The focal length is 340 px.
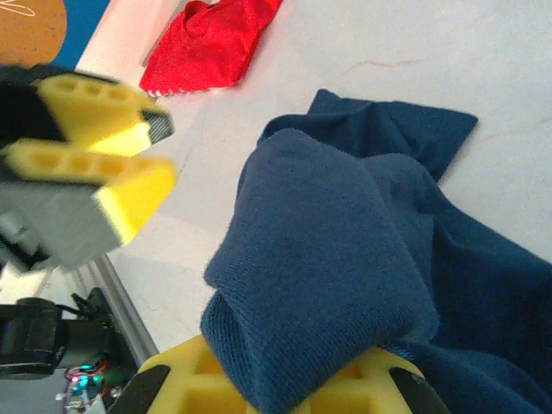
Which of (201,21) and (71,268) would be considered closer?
(71,268)

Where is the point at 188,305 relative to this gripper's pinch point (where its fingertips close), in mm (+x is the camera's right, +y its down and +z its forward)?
(-105, 85, 314)

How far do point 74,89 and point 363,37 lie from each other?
304 millimetres

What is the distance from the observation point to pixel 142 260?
0.500 m

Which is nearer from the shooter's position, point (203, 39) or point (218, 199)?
point (218, 199)

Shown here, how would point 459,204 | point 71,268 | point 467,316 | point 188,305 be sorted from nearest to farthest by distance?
point 71,268, point 467,316, point 459,204, point 188,305

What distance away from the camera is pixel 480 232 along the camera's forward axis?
0.230 metres

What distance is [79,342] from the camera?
434 millimetres

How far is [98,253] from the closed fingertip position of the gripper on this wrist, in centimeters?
10.3

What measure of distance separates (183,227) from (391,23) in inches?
13.69

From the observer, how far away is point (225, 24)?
19.29 inches

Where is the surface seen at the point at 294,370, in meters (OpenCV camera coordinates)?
(0.003, 0.028, 0.057)

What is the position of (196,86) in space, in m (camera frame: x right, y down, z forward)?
(-0.122, -0.189, 0.530)

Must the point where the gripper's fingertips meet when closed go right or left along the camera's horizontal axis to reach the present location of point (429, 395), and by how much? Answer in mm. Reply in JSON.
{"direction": "right", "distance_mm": 24}

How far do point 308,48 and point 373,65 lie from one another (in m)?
0.104

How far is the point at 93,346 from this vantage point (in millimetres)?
447

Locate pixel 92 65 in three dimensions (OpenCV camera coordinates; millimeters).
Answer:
(-326, -254, 603)

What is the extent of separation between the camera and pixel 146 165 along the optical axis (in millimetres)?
152

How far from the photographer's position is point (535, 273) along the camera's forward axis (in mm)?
201

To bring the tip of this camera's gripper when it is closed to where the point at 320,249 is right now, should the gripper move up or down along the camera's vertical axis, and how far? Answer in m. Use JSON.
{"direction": "up", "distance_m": 0.024}

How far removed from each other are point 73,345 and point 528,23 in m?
0.581

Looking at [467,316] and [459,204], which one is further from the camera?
[459,204]

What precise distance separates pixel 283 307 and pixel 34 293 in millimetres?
830

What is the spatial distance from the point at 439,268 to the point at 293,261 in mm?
192

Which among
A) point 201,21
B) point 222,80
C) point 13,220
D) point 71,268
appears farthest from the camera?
point 201,21

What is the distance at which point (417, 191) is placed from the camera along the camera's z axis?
22.7 centimetres

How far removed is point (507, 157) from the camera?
0.800 feet
